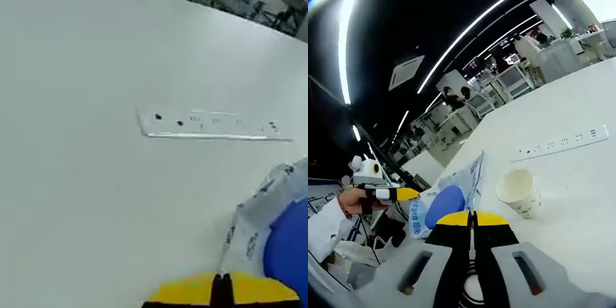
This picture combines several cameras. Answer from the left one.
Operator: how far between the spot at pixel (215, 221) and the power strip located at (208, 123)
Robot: 0.175 m
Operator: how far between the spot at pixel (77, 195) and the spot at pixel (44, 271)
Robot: 0.089 m
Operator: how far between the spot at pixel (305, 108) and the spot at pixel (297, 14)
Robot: 2.470 m
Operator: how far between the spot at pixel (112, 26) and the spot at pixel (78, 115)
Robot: 0.281 m
